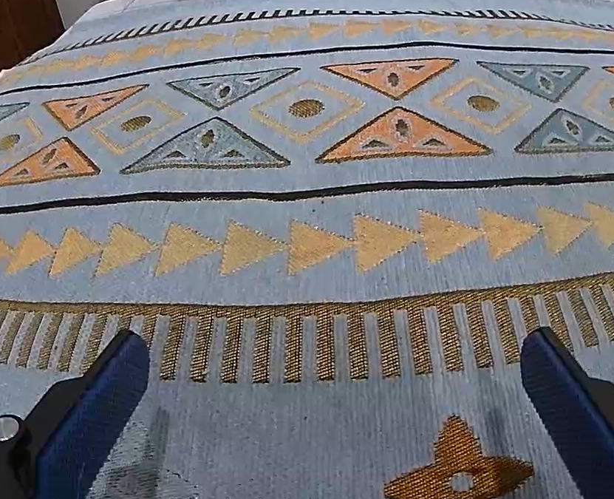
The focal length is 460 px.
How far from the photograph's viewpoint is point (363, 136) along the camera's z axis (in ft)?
0.74

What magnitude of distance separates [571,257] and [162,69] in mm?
275

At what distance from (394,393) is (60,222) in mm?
170

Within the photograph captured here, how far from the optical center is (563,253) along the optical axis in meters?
0.17

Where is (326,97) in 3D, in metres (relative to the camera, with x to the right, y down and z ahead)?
(0.011, -0.086, 0.249)

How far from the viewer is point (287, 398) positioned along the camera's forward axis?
0.14m

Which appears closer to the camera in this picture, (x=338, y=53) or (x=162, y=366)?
(x=162, y=366)

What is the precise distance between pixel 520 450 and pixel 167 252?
0.15 meters

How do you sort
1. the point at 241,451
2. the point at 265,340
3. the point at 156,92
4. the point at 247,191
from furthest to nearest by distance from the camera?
the point at 156,92 > the point at 247,191 > the point at 265,340 > the point at 241,451

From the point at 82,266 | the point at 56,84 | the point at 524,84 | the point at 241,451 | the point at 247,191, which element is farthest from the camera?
the point at 56,84

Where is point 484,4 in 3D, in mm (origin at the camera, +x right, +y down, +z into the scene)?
(160, -221, 348)

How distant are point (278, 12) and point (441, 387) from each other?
1.014 ft

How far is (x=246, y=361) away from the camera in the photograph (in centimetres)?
15.2

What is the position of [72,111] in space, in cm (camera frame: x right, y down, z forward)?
(-16.0, -8.9, 26.8)

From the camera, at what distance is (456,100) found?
9.41 inches

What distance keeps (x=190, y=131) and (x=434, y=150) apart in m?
0.13

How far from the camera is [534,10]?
0.34m

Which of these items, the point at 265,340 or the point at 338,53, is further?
the point at 338,53

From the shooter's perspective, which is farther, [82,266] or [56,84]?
[56,84]

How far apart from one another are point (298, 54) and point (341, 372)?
0.22 metres

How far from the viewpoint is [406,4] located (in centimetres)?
34.8

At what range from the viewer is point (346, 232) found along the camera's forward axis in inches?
7.33

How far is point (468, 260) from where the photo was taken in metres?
0.17
